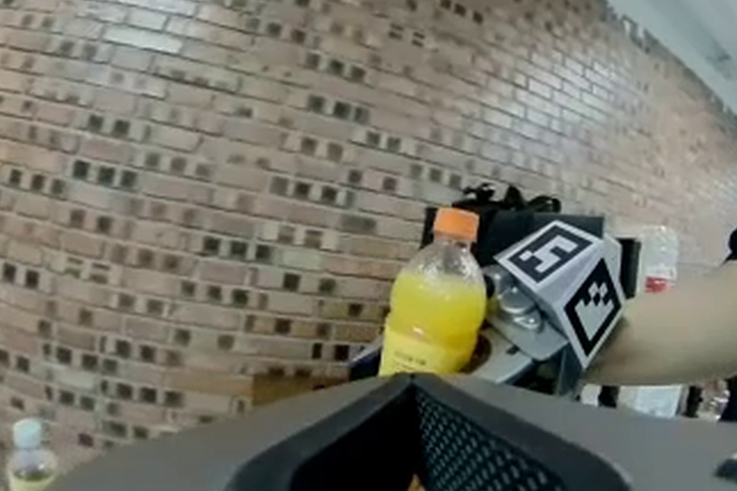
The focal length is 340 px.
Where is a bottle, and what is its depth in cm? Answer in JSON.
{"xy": [432, 311], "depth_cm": 20.0}
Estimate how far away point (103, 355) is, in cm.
68.9
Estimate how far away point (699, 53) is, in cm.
197.7
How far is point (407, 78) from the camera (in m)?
1.067
